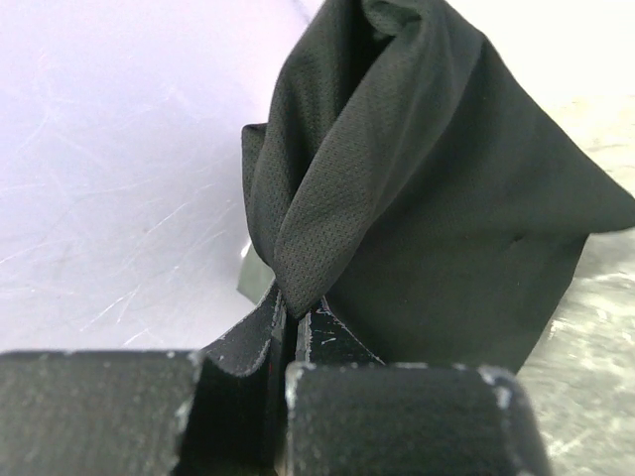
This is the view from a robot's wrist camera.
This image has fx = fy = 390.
Okay, the spot at pixel [311, 239] versus the spot at pixel [220, 44]: which one's closer to the camera?
spot at pixel [311, 239]
Can you estimate how far the spot at pixel [154, 307] is from the spot at pixel [220, 44] in cm? Leave out the unit.
24.8
How far do you reckon the spot at pixel [311, 239] is from the spot at pixel [63, 125] in cm? Leave out the unit.
24.8
Next: the spot at pixel [63, 125] or the spot at pixel [583, 86], which is closer to the camera?
spot at pixel [63, 125]
Give me the direct distance from the spot at pixel [587, 354] to the spot at pixel [37, 312]. Answer in cm. Leave out the unit.
43.0
